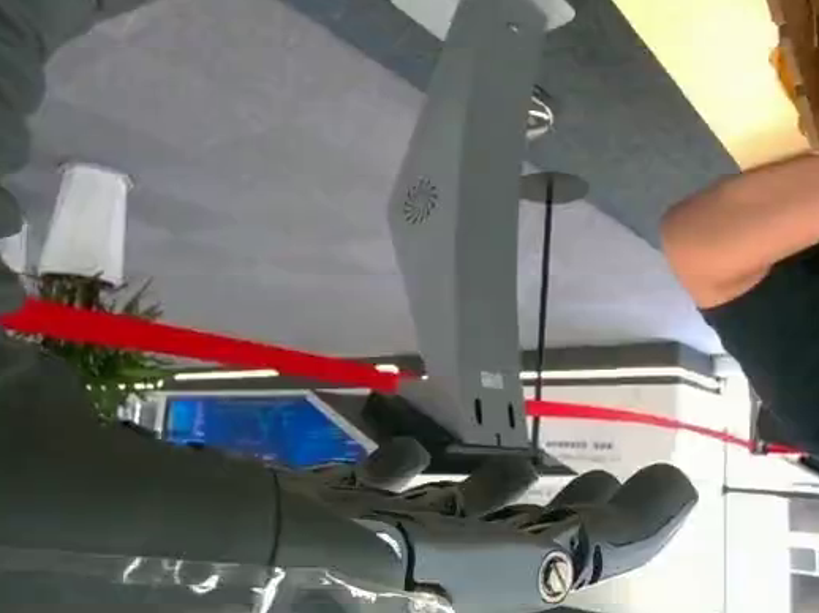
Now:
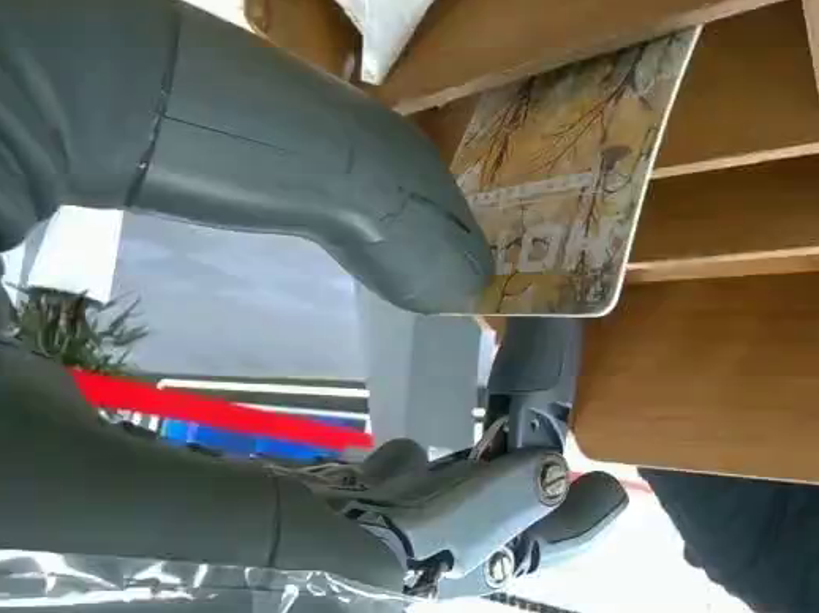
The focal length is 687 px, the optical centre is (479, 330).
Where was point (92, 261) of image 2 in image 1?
[103, 243]
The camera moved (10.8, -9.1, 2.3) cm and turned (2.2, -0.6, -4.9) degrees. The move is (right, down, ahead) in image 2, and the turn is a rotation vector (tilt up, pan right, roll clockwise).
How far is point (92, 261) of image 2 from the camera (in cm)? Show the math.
In image 1: (103, 243)
Lens distortion: small
Without the rotation = (103, 243) rotated by (-2.2, 0.6, 4.9) degrees = (122, 239)
Disparity in x = 122 - 92 = 30 px
Pixels from centre = 122 - 479 = -357 px
Depth = (focal length * move right - pixels from centre * move ahead) / disparity = (687 * 10.8 - (-357) * 2.3) / 30 = (7419.6 - (-821.1)) / 30 = 8240.7 / 30 = 274.7 cm
